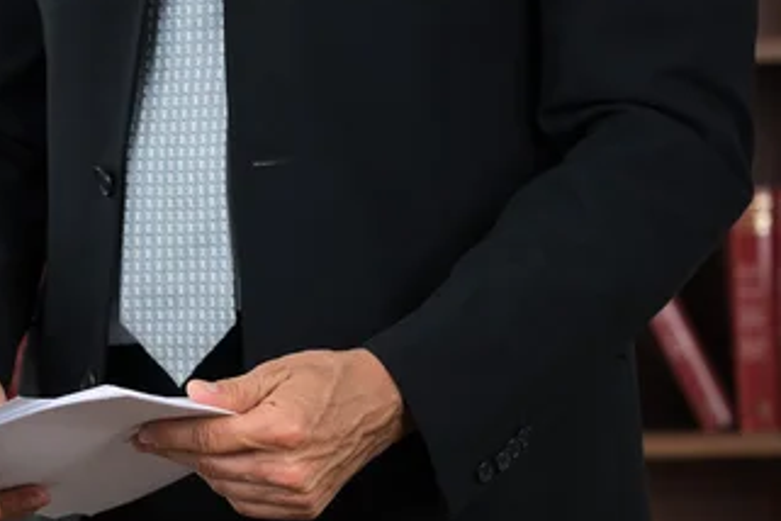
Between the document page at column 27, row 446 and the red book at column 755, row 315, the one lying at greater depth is the red book.
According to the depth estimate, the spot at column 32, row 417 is 1.81 metres from the camera.
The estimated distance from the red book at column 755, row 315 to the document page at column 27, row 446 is 1.88 metres.
